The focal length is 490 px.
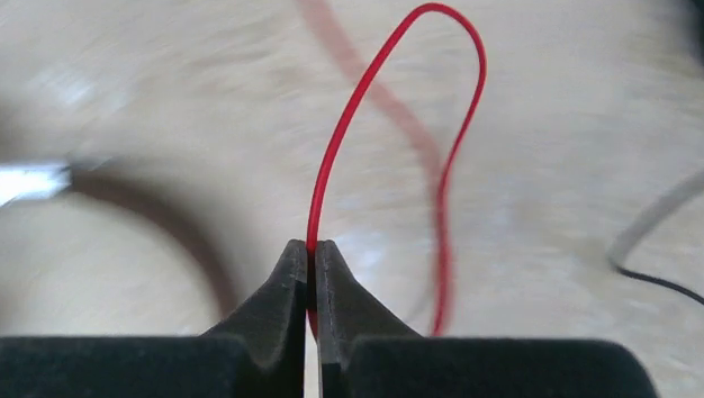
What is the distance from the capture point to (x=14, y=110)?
21.2cm

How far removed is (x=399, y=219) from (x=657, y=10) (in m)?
0.182

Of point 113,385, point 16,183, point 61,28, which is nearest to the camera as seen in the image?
point 113,385

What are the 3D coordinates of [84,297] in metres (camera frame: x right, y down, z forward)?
(-0.128, 0.047, 0.224)

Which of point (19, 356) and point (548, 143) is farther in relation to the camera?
point (548, 143)

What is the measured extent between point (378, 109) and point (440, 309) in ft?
0.359

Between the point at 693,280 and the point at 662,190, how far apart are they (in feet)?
0.186

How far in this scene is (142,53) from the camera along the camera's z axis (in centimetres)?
22.2

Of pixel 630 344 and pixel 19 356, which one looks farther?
pixel 630 344

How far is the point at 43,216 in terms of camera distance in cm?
21.7

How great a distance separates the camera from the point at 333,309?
0.091 meters

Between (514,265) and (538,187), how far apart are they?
44 mm

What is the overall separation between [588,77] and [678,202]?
3.55 inches

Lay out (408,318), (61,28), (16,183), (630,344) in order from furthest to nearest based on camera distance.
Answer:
1. (630,344)
2. (408,318)
3. (61,28)
4. (16,183)

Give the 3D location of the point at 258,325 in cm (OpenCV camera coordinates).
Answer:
(-1.6, 2.1, 8.2)

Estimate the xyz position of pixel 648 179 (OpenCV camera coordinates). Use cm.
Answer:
(16.4, -1.1, 28.1)

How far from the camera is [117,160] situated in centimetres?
22.3

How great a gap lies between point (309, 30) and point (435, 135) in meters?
0.082

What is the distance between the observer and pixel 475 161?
26.0cm

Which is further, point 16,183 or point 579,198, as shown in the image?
point 579,198

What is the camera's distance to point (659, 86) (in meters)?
0.279

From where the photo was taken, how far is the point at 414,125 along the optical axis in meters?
0.252

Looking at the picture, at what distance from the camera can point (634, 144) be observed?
0.278 meters
